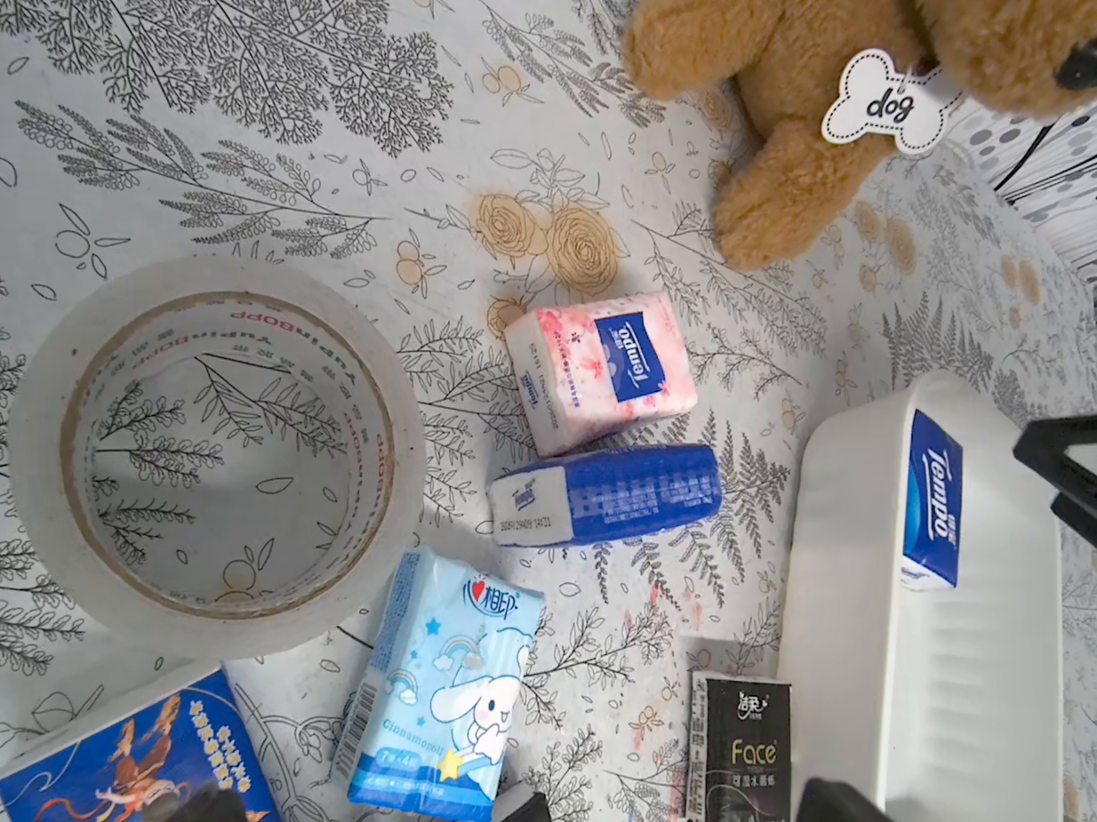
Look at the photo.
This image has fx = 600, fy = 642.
[request] left or right: which way does the navy packet at pixel column 608, row 494 go to reach the light blue packet at pixel column 442, row 683?
[reply] left
[request] The black packet at pixel column 743, row 754: which way does the light blue packet at pixel column 442, row 683 have to move to get there, right or left?
[reply] right
[request] Do you think the pink packet at pixel column 601, row 372 is narrow enough for the gripper fingers if they open to 2 cm? Answer yes or no.
[reply] No.
